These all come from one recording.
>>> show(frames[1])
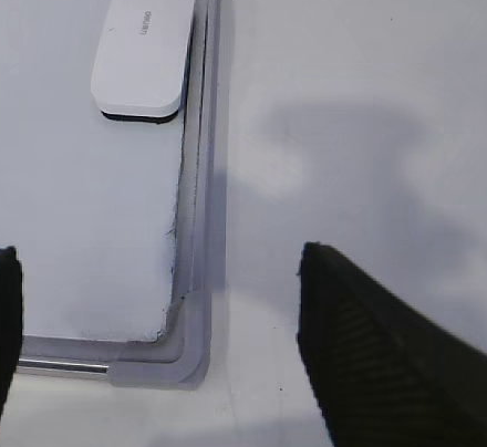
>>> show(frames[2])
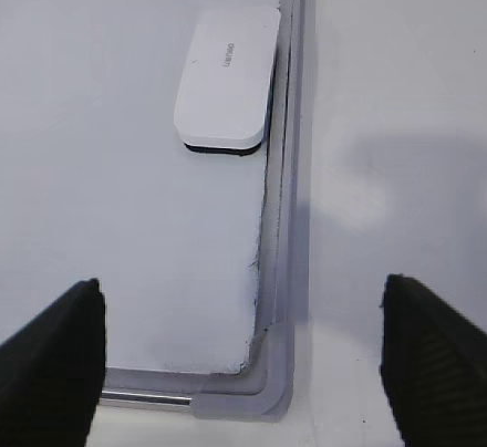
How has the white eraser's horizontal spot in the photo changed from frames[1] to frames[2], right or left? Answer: right
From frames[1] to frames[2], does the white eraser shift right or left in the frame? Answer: right
